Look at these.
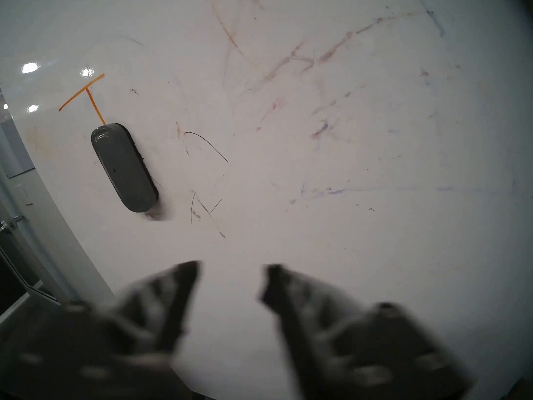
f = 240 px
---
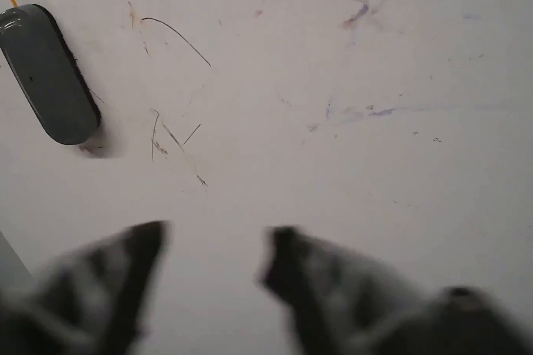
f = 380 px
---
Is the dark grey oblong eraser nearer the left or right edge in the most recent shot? Left.
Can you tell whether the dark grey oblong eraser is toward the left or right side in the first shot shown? Left.
